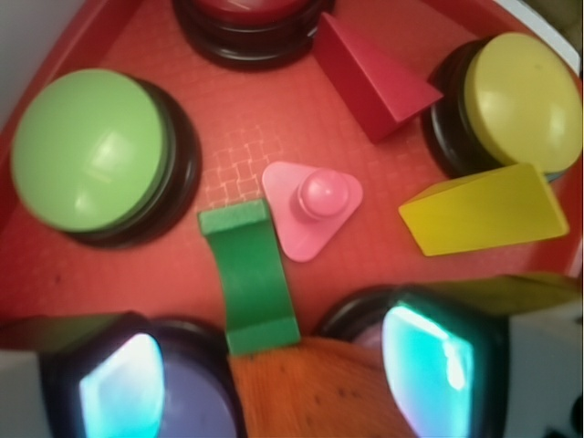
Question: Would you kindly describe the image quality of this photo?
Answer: The photo is somewhat soft and blurry, with bright teal glare on the gripper's fingers.

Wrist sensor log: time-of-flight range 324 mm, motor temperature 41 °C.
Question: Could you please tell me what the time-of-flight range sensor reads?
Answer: The time-of-flight range sensor reads 324 mm.

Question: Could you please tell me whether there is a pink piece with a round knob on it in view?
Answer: Yes, there is a pink piece with a round knob on it.

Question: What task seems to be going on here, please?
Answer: The gripper seems to be positioned over a collection of colourful objects, perhaps to pick one up or sort them.

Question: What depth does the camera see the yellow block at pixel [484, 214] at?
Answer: approx. 12.0 cm

